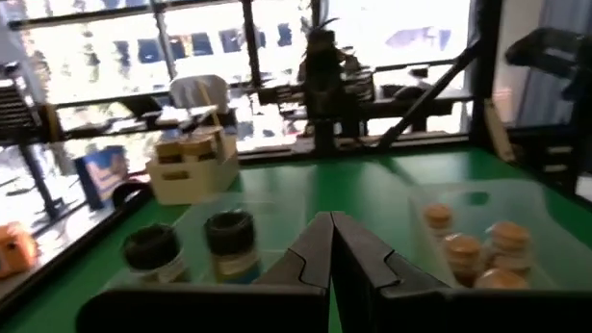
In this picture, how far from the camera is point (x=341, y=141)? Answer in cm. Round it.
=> 80 centimetres from the camera.
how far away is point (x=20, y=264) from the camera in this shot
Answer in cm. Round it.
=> Maybe 200 centimetres.
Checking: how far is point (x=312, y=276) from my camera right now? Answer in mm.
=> It's about 61 millimetres away.
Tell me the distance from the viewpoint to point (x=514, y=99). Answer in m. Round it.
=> Roughly 2.83 metres.
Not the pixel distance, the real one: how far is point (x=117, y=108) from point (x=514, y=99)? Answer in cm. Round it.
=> Around 344 centimetres, point to point.
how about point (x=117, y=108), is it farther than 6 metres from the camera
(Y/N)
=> N
